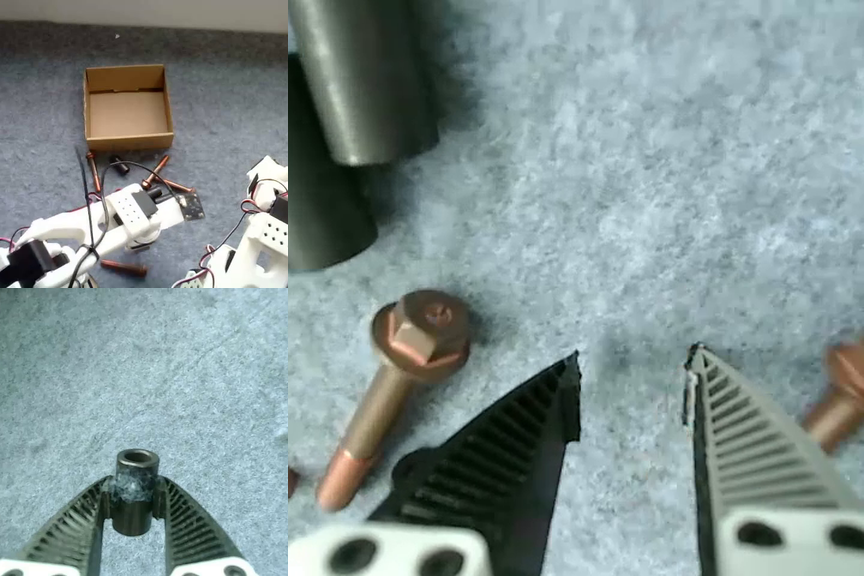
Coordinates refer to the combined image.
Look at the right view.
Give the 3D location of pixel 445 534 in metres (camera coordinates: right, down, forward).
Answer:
(-0.018, 0.034, 0.075)

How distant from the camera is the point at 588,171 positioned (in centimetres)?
10.1

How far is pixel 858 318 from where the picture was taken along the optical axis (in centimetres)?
11.4

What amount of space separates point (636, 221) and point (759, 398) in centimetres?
4.1

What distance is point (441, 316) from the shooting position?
4.40 inches

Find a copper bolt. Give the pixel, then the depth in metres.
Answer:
(406, 359), 0.108 metres

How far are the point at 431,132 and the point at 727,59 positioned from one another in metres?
0.052

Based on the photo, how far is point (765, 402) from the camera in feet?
0.327

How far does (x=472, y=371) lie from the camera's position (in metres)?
0.128

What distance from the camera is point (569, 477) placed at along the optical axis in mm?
145

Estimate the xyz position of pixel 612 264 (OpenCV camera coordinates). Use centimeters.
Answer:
(0.8, -0.5, 11.1)

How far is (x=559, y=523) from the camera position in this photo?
155 mm

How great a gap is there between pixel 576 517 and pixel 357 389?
0.069 metres

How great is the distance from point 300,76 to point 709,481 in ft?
0.305

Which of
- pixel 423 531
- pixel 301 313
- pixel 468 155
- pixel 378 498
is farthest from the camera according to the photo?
pixel 378 498

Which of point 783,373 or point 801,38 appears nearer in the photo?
point 801,38

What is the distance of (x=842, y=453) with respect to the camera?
135 millimetres

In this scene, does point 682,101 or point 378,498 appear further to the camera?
point 378,498

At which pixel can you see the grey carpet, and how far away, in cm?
(803, 180), 9.9 cm
